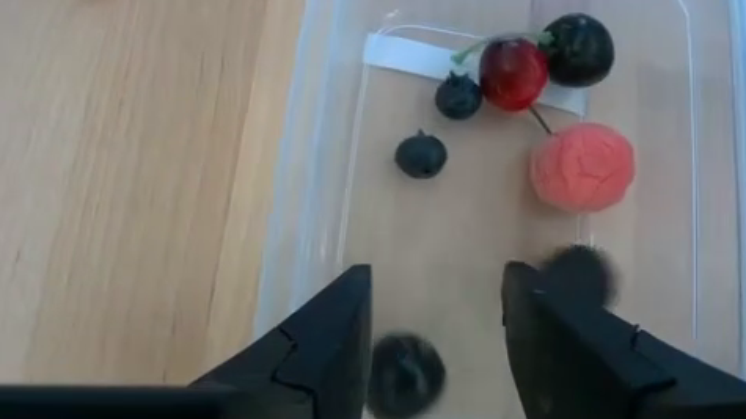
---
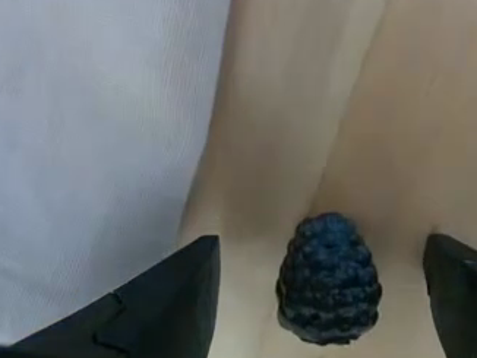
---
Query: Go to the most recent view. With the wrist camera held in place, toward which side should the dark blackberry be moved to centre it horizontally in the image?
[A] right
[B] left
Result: B
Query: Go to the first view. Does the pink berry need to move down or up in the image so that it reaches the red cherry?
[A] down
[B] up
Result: B
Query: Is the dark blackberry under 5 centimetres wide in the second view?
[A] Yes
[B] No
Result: A
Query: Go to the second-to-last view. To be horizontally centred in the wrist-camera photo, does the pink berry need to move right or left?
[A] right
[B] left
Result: B
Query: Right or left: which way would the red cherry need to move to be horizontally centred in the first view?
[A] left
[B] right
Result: A
